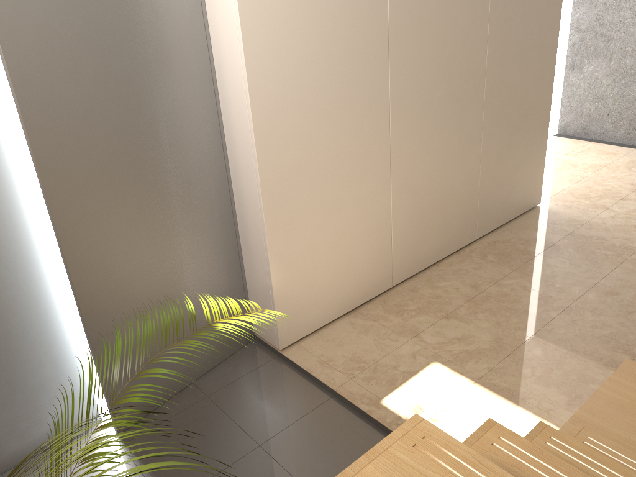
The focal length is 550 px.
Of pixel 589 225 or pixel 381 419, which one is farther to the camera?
pixel 589 225

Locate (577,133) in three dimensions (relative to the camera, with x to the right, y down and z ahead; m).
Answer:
(2.57, -1.04, 5.46)

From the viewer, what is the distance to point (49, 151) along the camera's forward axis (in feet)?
5.90

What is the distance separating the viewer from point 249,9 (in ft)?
6.64

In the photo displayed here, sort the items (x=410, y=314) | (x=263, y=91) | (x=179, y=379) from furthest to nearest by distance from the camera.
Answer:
(x=410, y=314) → (x=179, y=379) → (x=263, y=91)

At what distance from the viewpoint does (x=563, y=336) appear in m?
2.61

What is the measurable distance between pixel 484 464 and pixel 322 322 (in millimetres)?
1930

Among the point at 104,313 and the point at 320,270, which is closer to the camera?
the point at 104,313

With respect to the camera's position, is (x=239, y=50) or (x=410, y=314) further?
(x=410, y=314)

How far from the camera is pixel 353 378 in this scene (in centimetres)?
244

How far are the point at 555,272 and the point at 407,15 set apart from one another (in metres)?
1.65

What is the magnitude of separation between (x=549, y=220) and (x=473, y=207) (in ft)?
2.32

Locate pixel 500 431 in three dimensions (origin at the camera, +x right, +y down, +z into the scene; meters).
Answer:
(0.39, 0.41, 1.17)

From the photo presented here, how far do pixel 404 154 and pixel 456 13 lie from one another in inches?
29.9

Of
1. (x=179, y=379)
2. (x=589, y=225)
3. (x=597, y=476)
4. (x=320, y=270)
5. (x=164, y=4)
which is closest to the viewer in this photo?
(x=597, y=476)

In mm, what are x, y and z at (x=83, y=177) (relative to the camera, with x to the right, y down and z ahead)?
(-812, -212, 1908)

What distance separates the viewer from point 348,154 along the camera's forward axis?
8.45 feet

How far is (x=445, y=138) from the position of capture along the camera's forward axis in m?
3.03

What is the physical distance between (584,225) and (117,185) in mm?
2992

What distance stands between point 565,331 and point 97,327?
2.10m

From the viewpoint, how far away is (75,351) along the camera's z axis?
86.2 inches

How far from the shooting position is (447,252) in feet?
11.1

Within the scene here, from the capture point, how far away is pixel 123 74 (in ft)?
6.37
